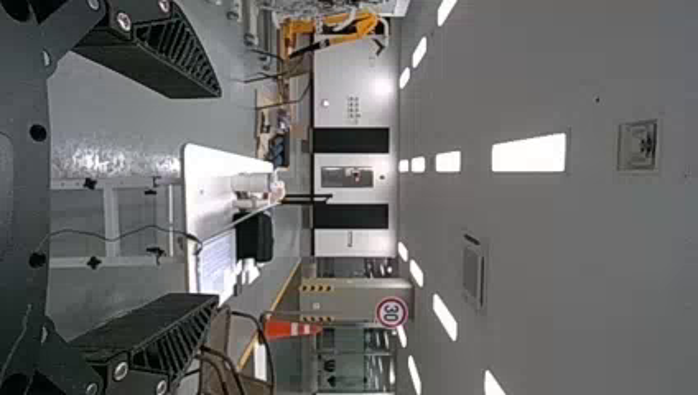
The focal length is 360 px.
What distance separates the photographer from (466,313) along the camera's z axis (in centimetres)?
439.7

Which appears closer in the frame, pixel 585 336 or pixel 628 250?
pixel 628 250

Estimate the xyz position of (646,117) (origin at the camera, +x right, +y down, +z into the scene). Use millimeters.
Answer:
(1505, -397, 1792)

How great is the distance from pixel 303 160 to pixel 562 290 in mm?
6284

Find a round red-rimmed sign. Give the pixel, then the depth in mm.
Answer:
(390,313), 5196 mm

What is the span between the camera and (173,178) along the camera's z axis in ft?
3.965

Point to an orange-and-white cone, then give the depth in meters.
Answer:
[287, 329], 4.730 meters

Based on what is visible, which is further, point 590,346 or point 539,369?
point 539,369

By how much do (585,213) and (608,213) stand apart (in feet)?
0.661

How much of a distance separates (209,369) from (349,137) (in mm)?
6616

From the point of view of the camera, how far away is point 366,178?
814.0 centimetres

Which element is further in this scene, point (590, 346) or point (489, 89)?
point (489, 89)

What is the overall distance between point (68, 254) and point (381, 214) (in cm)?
696.5

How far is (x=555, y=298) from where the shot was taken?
2.561m

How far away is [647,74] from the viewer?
5.858 ft

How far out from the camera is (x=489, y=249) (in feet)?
12.228

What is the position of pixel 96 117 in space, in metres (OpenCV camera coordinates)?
(-1.259, -0.389, 1.754)

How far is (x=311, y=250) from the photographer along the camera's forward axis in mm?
8243

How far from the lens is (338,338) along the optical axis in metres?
9.560
